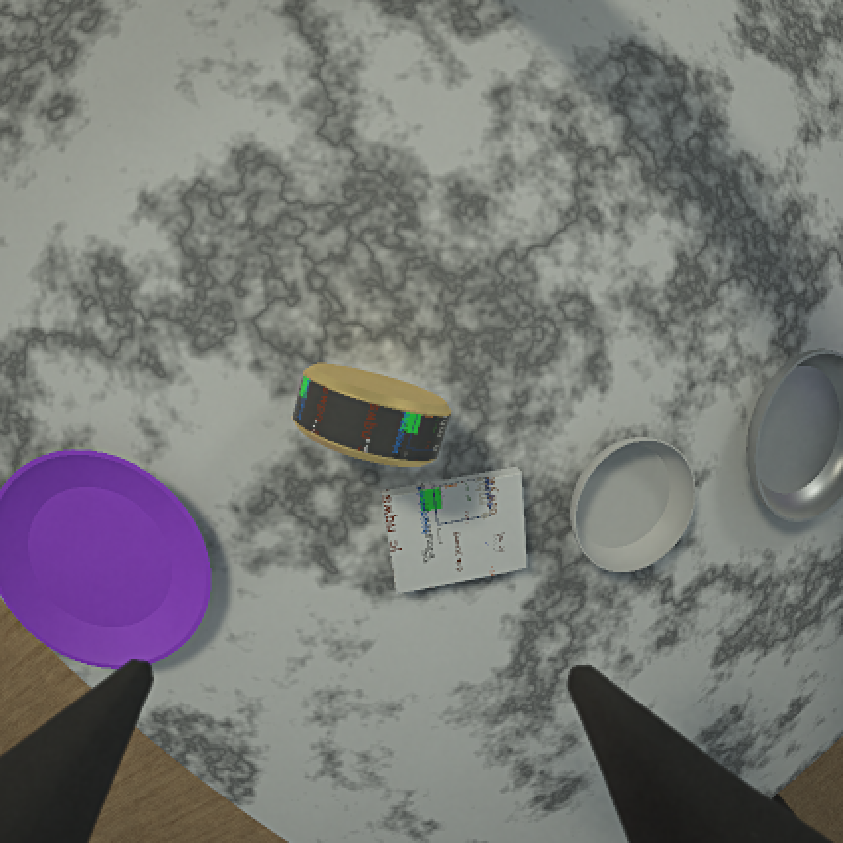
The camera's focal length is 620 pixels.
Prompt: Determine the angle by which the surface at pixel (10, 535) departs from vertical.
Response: Roughly 67 deg

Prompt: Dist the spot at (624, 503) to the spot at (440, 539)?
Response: Roughly 0.14m

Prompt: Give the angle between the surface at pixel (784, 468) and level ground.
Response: Roughly 0 deg

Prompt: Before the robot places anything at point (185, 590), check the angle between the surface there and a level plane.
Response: Roughly 23 deg

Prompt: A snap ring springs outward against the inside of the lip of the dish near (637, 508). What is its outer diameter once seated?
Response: Roughly 0.10m

